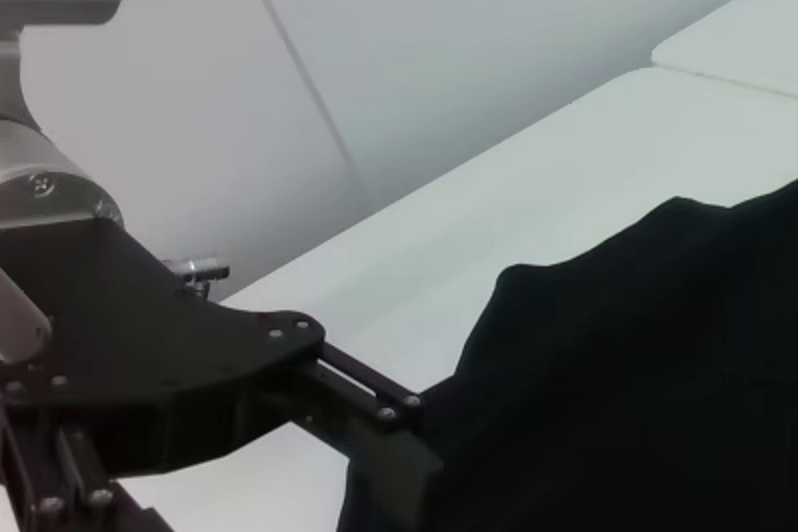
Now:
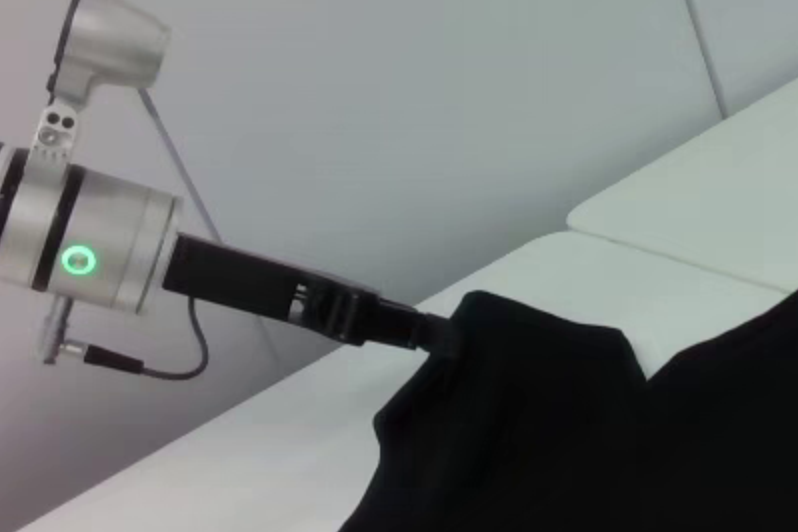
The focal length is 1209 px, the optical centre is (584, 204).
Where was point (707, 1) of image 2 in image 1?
out of view
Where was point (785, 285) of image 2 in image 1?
out of view
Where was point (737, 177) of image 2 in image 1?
out of view
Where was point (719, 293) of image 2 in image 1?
out of view
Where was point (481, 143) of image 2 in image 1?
out of view
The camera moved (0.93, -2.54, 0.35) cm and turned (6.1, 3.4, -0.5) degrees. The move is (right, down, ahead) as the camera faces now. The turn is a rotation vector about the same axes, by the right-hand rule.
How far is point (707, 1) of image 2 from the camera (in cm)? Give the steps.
Match in image 1: out of view, so can't triangulate
Estimated depth ≈ 93.8 cm
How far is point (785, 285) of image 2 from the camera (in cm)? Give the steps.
Match in image 1: out of view, so can't triangulate
Estimated depth ≈ 66.9 cm
